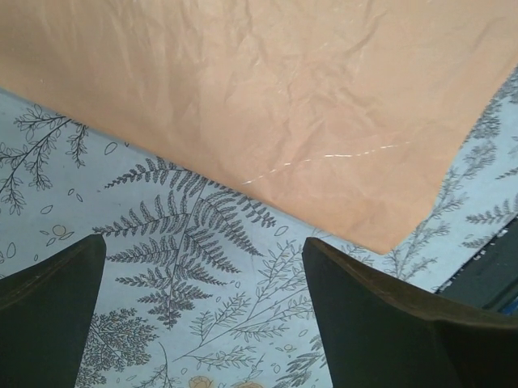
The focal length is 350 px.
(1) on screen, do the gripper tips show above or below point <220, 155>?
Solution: Below.
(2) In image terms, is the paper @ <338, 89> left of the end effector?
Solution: No.
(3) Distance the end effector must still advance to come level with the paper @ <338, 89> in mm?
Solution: About 74 mm.
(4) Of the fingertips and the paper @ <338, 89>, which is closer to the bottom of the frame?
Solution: The fingertips.
